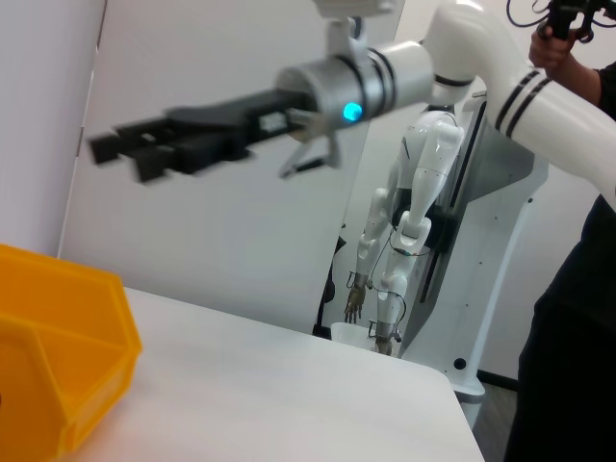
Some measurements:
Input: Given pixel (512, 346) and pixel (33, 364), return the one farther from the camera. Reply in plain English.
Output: I'd go with pixel (512, 346).
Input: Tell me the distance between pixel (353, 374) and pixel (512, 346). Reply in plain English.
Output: Straight line: 241.2 cm.
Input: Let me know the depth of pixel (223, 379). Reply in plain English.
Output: The depth is 64.2 cm.
